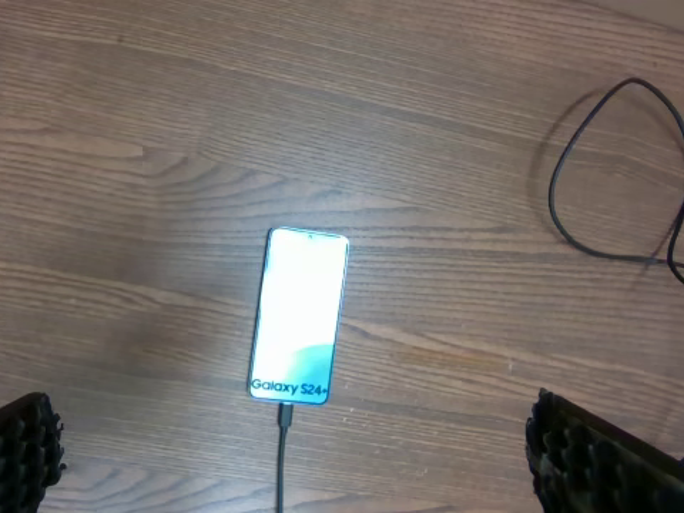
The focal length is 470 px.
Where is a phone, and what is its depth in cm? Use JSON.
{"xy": [299, 308], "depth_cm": 42.6}
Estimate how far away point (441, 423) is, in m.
0.453
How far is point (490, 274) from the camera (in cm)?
46.6
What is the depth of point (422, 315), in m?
0.453
